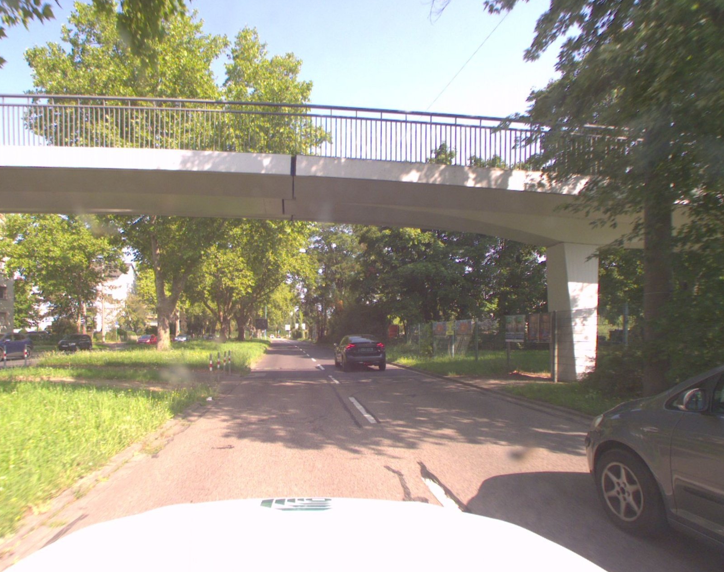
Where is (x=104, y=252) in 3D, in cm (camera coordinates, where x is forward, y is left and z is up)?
(3628, 2303, 299)

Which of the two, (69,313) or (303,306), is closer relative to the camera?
(69,313)

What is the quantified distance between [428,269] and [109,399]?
71.8 feet

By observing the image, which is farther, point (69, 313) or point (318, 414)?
point (69, 313)

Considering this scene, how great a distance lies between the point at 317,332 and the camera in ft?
223

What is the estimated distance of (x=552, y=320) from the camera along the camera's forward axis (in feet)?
45.1

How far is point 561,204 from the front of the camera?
817cm

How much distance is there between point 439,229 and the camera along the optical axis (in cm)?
1522

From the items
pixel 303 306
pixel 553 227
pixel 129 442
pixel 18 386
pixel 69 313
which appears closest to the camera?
pixel 129 442

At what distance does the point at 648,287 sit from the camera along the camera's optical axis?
8.62 metres

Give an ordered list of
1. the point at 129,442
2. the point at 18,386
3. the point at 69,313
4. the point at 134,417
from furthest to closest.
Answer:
the point at 69,313 → the point at 18,386 → the point at 134,417 → the point at 129,442

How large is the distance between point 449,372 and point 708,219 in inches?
326

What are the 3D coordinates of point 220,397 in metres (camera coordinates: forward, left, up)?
(10.18, 3.50, -2.72)

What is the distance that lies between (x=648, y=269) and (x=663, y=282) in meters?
0.54

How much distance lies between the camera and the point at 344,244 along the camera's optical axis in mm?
48953

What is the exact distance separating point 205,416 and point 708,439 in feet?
23.3

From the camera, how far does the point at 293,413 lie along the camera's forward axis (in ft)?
26.5

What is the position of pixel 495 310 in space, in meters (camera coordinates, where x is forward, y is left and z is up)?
(30.33, -8.44, -1.75)

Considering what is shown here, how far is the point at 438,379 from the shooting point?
555 inches

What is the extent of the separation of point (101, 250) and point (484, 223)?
3577 centimetres

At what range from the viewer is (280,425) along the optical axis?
696 centimetres

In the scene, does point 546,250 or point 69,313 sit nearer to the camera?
point 546,250

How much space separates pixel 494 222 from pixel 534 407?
5.54m
